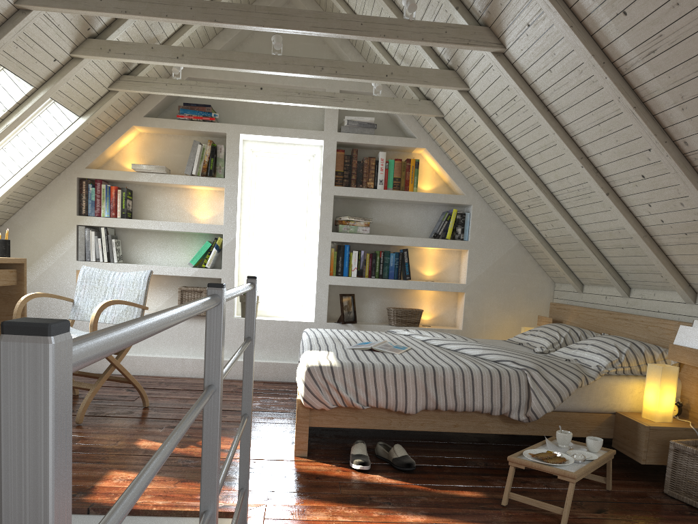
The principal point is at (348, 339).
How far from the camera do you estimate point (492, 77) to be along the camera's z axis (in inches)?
117

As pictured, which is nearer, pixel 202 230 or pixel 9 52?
pixel 9 52

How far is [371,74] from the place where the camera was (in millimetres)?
3217

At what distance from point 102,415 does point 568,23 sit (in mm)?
2832

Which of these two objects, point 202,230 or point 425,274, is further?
point 425,274

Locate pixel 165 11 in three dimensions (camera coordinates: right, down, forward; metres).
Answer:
(-0.78, -1.39, 2.55)

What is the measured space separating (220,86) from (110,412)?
2091 millimetres

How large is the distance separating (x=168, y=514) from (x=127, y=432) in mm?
995

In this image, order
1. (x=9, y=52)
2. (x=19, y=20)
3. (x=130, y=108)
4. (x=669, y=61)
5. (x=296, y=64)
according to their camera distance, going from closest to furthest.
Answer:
(x=669, y=61) → (x=19, y=20) → (x=9, y=52) → (x=296, y=64) → (x=130, y=108)

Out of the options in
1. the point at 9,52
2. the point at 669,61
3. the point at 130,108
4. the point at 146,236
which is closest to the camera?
the point at 669,61

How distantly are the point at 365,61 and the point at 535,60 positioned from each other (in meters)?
2.03

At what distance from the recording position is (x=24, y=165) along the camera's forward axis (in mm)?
3755

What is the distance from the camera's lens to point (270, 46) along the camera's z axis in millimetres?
4427

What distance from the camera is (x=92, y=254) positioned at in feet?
14.2

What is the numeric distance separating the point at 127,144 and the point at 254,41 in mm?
1208

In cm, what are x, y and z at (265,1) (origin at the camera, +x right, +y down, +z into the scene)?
(-58, -237, 420)

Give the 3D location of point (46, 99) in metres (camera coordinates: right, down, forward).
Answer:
(-1.62, -1.29, 3.21)

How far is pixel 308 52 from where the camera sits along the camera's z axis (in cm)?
445

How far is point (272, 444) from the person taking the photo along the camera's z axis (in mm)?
2896

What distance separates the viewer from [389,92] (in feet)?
14.2

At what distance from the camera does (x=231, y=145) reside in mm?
4300

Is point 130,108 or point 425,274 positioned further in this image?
point 425,274

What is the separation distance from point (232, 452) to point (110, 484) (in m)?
1.00
